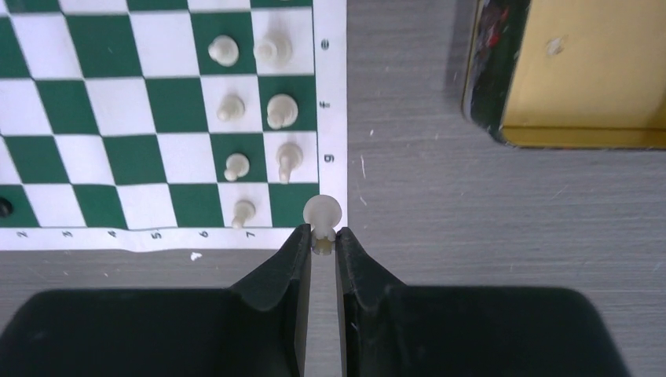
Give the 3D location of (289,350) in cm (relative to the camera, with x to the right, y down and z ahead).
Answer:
(-0.8, 3.2, 6.9)

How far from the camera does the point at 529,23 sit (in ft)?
0.651

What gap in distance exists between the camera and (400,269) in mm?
275

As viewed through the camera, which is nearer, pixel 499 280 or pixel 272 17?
pixel 272 17

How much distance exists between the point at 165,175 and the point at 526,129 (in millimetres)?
251

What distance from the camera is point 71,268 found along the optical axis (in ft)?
0.926

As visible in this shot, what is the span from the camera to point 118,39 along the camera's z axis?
0.207 m

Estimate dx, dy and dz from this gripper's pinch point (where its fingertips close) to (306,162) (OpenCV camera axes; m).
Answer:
(-0.013, -0.039, 0.089)

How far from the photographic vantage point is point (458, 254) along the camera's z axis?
26.8 cm

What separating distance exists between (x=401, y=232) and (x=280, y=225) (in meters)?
0.093

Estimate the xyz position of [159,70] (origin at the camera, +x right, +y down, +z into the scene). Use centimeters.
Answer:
(-10.8, -7.8, 21.4)

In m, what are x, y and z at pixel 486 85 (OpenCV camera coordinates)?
(0.086, -0.058, 0.184)

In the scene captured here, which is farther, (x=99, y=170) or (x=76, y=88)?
(x=99, y=170)

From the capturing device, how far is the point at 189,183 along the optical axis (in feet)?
0.809

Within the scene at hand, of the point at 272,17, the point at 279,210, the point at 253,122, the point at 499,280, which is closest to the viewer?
the point at 272,17

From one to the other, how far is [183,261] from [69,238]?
0.299 ft

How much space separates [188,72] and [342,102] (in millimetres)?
100

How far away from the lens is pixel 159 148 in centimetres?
23.6

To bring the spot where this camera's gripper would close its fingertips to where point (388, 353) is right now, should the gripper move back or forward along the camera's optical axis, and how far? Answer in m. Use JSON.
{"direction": "back", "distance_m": 0.107}

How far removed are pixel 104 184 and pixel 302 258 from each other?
215 millimetres

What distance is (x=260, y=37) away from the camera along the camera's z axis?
0.206 meters

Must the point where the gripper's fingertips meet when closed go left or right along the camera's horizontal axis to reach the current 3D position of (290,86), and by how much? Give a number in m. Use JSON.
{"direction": "left", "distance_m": 0.021}

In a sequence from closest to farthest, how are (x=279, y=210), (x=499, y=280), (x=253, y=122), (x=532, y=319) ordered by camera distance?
(x=532, y=319)
(x=253, y=122)
(x=279, y=210)
(x=499, y=280)

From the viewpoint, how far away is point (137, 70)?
0.704ft

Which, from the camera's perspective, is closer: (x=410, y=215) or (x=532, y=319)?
(x=532, y=319)

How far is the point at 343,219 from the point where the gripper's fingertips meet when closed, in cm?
10.6

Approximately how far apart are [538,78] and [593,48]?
0.109 ft
